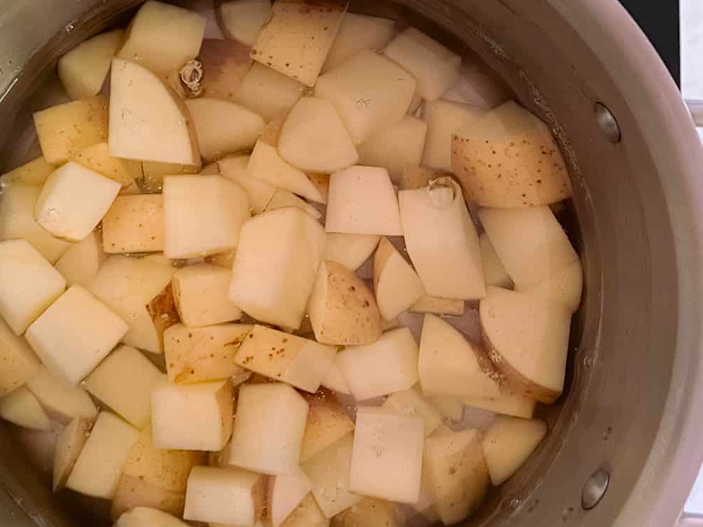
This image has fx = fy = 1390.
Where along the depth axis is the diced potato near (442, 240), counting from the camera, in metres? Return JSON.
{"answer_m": 0.361}

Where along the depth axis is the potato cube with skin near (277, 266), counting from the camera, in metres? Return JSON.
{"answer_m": 0.354}

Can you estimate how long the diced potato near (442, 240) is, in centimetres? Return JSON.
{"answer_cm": 3.1}

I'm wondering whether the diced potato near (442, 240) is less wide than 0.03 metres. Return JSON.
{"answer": true}

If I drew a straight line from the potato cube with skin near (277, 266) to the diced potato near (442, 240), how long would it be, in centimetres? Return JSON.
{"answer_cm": 4.4}

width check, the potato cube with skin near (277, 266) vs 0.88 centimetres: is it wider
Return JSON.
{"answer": true}

